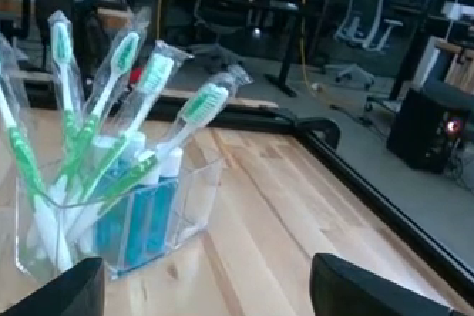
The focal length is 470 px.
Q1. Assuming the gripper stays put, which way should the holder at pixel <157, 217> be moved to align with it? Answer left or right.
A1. right

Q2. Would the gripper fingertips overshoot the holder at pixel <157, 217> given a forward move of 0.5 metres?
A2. yes

